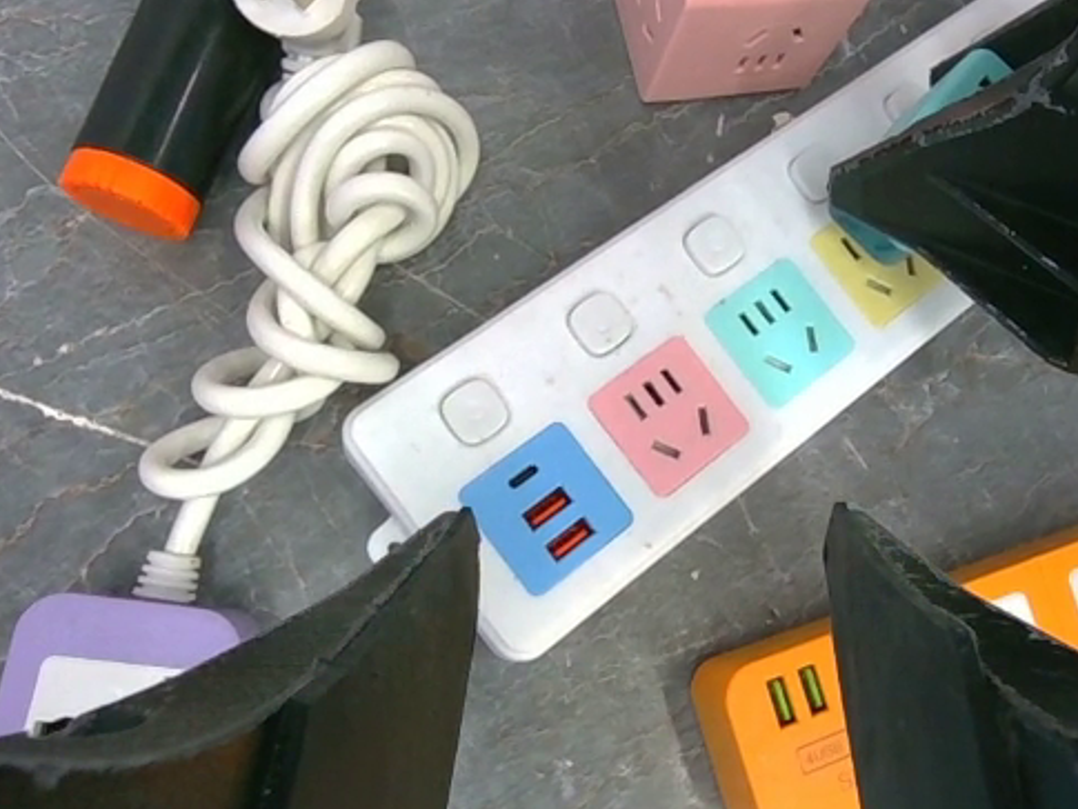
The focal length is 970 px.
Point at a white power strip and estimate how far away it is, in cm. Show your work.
Pixel: (601, 414)
Opposite edges: (686, 191), (839, 412)
Apparent size = √((839 − 686)² + (412 − 191)²) = 269 px
True size ≈ 7.7 cm
Distance = focal length × true size / apparent size = 970 × 7.7 / 269 = 27.8 cm
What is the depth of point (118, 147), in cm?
24.0
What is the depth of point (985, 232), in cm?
21.5
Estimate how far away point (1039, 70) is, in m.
0.180
